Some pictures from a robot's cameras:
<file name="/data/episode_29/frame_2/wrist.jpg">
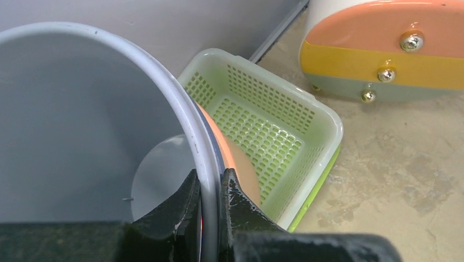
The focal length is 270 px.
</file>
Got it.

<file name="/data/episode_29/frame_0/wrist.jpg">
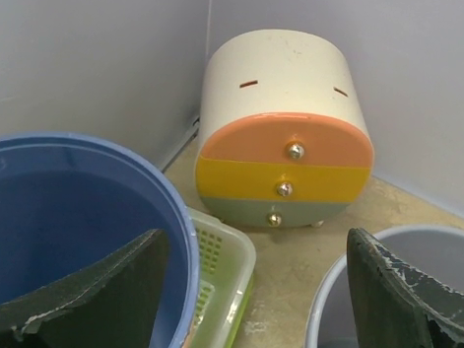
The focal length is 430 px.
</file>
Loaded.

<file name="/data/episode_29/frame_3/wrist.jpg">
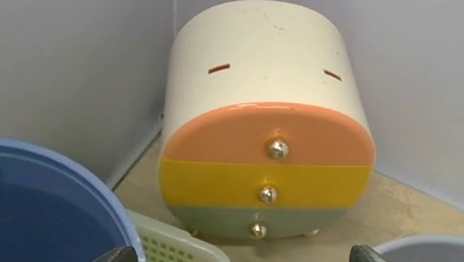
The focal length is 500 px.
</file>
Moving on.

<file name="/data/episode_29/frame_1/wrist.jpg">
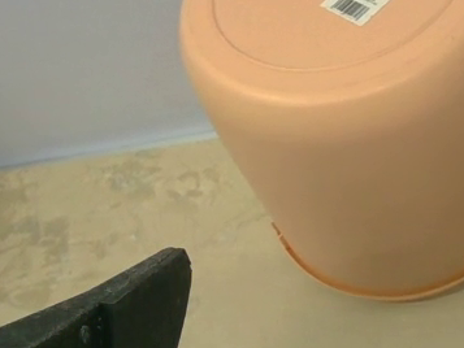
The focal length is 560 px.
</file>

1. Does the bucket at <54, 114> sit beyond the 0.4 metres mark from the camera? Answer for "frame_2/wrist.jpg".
No.
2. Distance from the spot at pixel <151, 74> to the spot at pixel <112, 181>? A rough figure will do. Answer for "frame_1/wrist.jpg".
0.13 metres.
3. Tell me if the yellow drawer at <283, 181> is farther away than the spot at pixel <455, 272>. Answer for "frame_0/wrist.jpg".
Yes.
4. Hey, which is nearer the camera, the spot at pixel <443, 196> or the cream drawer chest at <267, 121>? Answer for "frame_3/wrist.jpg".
The cream drawer chest at <267, 121>.
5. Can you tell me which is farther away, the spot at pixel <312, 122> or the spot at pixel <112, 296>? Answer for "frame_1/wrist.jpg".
The spot at pixel <312, 122>.
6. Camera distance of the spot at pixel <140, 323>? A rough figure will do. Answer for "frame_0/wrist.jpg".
0.12 metres.
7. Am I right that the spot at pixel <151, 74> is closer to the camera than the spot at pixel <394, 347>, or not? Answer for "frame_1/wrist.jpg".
No.
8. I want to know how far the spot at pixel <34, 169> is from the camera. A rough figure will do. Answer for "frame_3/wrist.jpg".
0.35 metres.
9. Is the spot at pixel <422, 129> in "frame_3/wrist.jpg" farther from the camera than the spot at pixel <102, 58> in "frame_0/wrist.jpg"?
Yes.
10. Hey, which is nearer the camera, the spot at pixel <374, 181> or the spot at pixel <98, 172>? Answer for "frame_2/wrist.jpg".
The spot at pixel <98, 172>.
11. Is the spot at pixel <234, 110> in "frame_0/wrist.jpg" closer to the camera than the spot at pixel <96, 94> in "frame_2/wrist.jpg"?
No.
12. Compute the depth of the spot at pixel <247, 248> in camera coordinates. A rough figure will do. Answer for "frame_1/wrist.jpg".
0.54 metres.
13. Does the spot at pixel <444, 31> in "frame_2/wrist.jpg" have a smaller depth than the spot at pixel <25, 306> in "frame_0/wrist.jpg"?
No.
